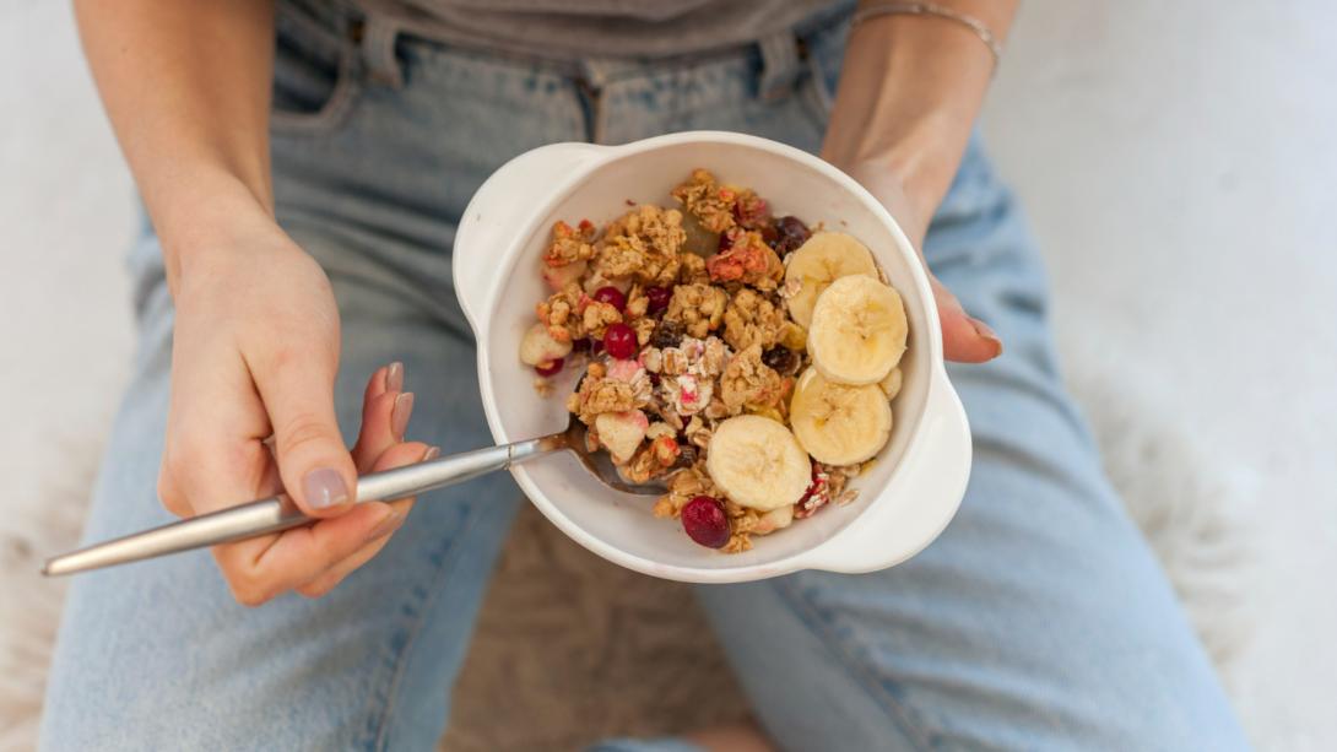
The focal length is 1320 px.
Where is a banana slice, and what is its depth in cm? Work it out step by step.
Location: (838, 418)
Endpoints: (791, 400), (888, 438)
Apparent size = √((888 - 791)² + (438 - 400)²) = 104 px
Actual size ≈ 3.1 cm
Distance = focal length × actual size / apparent size = 1320 × 3.1 / 104 = 39.3 cm
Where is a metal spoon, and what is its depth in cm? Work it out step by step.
Location: (368, 490)
Endpoints: (42, 571), (662, 485)
Apparent size = √((662 - 42)² + (571 - 485)²) = 626 px
Actual size ≈ 17.3 cm
Distance = focal length × actual size / apparent size = 1320 × 17.3 / 626 = 36.5 cm
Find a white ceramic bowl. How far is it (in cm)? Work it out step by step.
Location: (618, 517)
Endpoints: (477, 195), (942, 525)
Apparent size = √((942 - 477)² + (525 - 195)²) = 570 px
Actual size ≈ 17.4 cm
Distance = focal length × actual size / apparent size = 1320 × 17.4 / 570 = 40.3 cm
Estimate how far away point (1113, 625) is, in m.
0.512
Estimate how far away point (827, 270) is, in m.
0.412
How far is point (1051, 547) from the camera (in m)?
0.523
